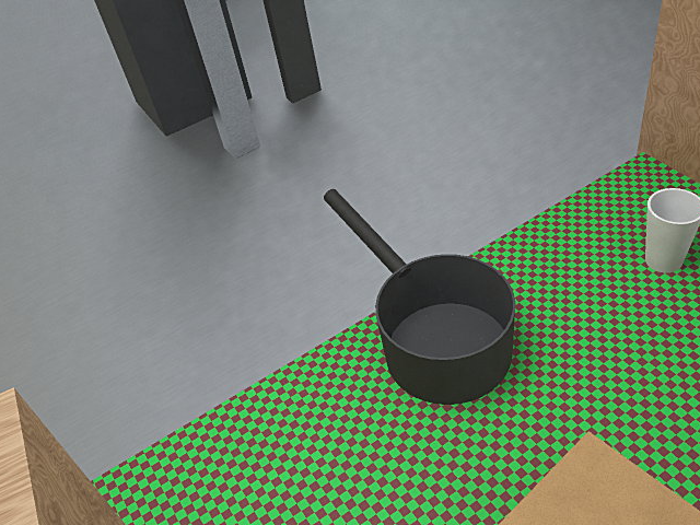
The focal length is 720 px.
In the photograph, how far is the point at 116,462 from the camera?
166.0 cm

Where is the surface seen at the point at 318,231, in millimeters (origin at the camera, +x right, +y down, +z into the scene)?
(-90, -91, 2111)

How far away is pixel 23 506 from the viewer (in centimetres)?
25.6

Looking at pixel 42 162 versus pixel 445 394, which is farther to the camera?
pixel 42 162

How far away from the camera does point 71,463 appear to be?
1.082 ft

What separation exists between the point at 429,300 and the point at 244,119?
1.526m

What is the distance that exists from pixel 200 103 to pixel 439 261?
1842 millimetres

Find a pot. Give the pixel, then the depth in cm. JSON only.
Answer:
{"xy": [440, 319], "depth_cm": 97.9}

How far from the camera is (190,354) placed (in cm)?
185.1

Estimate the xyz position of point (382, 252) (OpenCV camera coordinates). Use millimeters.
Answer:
(43, -14, 950)

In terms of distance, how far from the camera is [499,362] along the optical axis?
2.831 feet

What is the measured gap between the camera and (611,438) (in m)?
0.824

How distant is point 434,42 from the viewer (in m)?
2.782

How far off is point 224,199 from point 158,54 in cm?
55.2

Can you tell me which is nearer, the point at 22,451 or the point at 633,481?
the point at 22,451

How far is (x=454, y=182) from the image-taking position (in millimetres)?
2179

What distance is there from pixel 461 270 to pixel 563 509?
35.4 cm

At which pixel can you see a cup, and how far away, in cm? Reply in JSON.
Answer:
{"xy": [668, 234], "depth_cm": 92.6}
